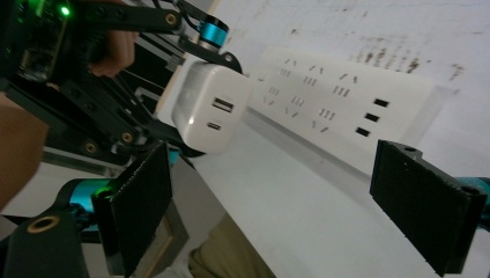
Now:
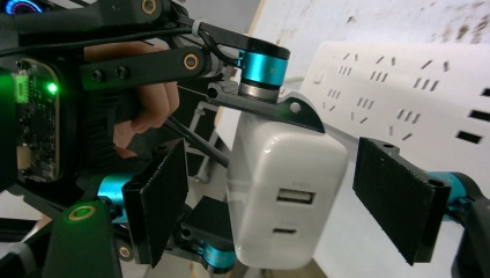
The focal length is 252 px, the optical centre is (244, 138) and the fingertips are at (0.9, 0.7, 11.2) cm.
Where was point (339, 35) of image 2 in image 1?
[283, 43]
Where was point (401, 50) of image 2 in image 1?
[328, 63]
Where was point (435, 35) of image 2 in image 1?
[352, 56]
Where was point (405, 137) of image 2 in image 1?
[322, 129]
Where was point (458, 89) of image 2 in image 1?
[360, 97]
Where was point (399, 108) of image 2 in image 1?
[321, 107]
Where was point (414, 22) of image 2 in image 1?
[339, 43]
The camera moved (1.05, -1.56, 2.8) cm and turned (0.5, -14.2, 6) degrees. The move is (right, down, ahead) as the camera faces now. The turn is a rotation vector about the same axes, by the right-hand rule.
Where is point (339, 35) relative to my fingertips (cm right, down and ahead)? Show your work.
Same point in image 1: (283, 43)
Lens distortion: small
Corrected for the turn = (283, 43) rotated by (-0.5, 14.2, -6) degrees = (339, 32)
Shift in y = 32 - 35 = -3 px, too small to triangulate
Estimated depth ≈ 31.6 cm
Right of the camera = (x - centre x) * depth / focal length = (339 - 244) * 31.6 / 252 = 11.9 cm
Down from the camera = (y - centre y) * depth / focal length = (35 - 138) * 31.6 / 252 = -12.9 cm
Offset = (right, down, depth) - fingertips = (11.9, -12.9, 31.6) - (0.9, 0.7, 11.2) = (11.0, -13.6, 20.4) cm
Between the fingers? no
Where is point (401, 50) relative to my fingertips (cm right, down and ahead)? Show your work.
Same point in image 1: (328, 63)
Lens distortion: small
Corrected for the turn = (328, 63) rotated by (-0.5, 14.2, -6) degrees = (395, 44)
Shift in x = 395 - 401 = -6 px, too small to triangulate
Estimated depth ≈ 20.5 cm
Right of the camera = (x - centre x) * depth / focal length = (401 - 244) * 20.5 / 252 = 12.8 cm
Down from the camera = (y - centre y) * depth / focal length = (50 - 138) * 20.5 / 252 = -7.2 cm
Offset = (right, down, depth) - fingertips = (12.8, -7.2, 20.5) - (0.9, 0.7, 11.2) = (11.9, -7.9, 9.3) cm
Between the fingers? no
